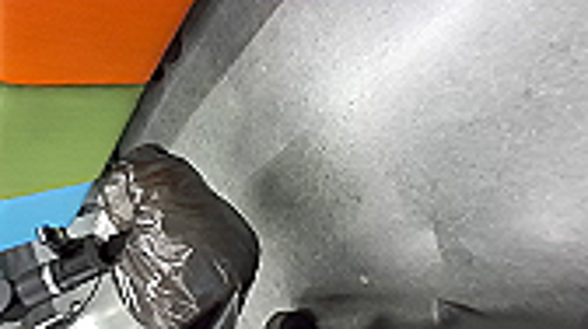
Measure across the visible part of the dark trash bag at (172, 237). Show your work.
Real size ≈ 18.6 cm
Endpoints: (128, 245), (245, 226)
Apparent size = √((245 − 128)² + (245 − 226)²) = 119 px
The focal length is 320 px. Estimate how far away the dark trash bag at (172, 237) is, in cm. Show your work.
Depth = focal length × real size / apparent size = 320 × 18.6 / 119 = 50.0 cm
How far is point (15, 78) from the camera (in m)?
0.65
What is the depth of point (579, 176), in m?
0.42
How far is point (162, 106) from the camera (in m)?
1.02
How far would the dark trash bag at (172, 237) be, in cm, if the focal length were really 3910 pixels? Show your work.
Depth = focal length × real size / apparent size = 3910 × 18.6 / 119 = 611.1 cm
